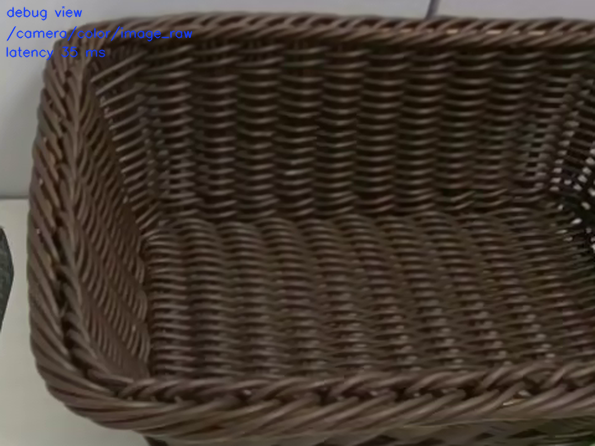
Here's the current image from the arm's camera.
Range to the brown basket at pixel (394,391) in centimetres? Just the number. 23.8
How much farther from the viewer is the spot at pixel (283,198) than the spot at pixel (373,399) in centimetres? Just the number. 17.2
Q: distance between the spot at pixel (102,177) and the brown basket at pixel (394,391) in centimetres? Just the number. 15.9
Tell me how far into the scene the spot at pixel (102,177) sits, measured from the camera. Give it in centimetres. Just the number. 33.0
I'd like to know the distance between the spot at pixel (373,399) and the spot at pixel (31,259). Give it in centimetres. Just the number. 11.6
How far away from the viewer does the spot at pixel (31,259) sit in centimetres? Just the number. 25.2
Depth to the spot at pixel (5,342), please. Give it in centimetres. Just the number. 34.9
